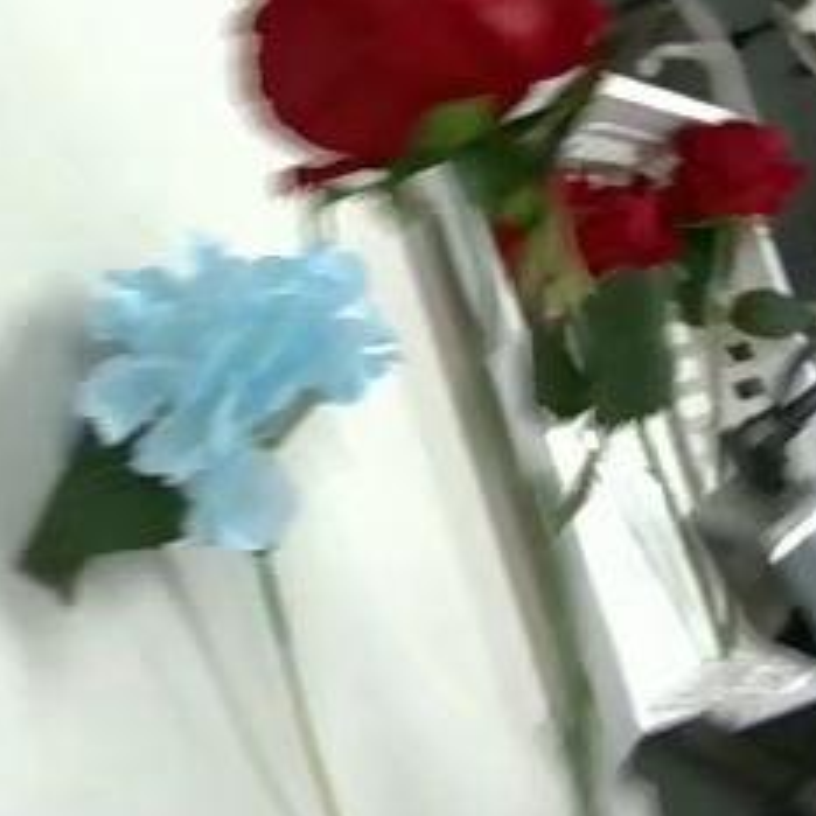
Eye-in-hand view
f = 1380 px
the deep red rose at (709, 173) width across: 8.1 cm
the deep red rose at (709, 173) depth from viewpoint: 85.5 cm
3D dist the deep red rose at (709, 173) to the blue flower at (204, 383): 50.9 cm
